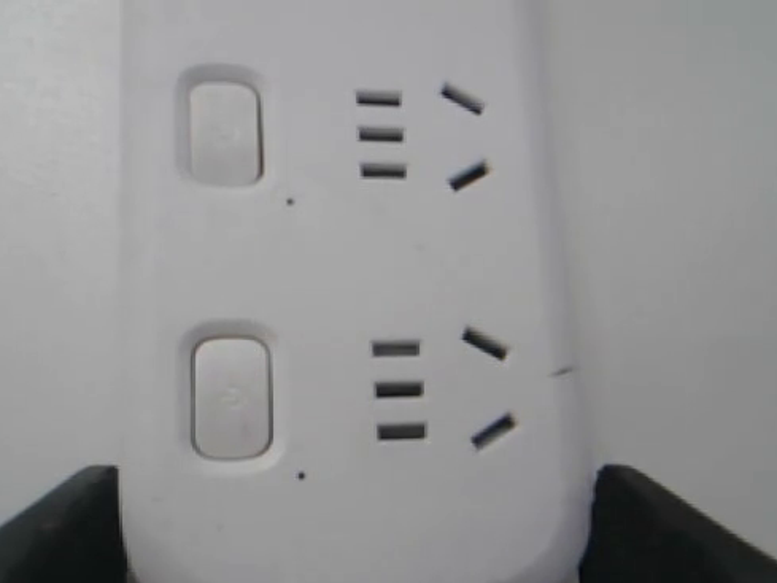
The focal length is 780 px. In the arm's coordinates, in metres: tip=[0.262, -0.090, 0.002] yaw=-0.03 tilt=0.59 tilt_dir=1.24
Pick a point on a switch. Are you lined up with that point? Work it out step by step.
Switch: at (231, 366)
Where the gripper would land: (363, 554)
Gap right in the image ~ -0.022 m
Gap up in the image ~ 0.026 m
Image right, in the arm's axes = (cos(yaw), sin(yaw)) = (cos(-0.03), sin(-0.03)) = (1.000, -0.030)
Image up, in the arm's axes = (-sin(yaw), cos(yaw)) = (0.030, 1.000)
Move = gap right * image right + gap up * image up = -0.022 * (1.000, -0.030) + 0.026 * (0.030, 1.000) = (-0.021, 0.027) m
Goal = tip + move = (0.262, -0.090) + (-0.021, 0.027) = (0.241, -0.063) m
Length of the move = sqrt((-0.021)**2 + 0.027**2) = 0.034 m
Lined up (within 0.02 m)? 0.034 >= 0.02, so no
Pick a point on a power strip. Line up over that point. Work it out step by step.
Power strip: at (353, 444)
Where the gripper would land: (363, 554)
Gap right in the image ~ -0.003 m
Gap up in the image ~ 0.016 m
Image right, in the arm's axes = (cos(yaw), sin(yaw)) = (cos(-0.03), sin(-0.03)) = (1.000, -0.030)
Image up, in the arm's axes = (-sin(yaw), cos(yaw)) = (0.030, 1.000)
Move = gap right * image right + gap up * image up = -0.003 * (1.000, -0.030) + 0.016 * (0.030, 1.000) = (-0.003, 0.016) m
Goal = tip + move = (0.262, -0.090) + (-0.003, 0.016) = (0.259, -0.074) m
Length of the move = sqrt((-0.003)**2 + 0.016**2) = 0.016 m
Lined up already (within 0.02 m)? 0.016 < 0.02, so yes
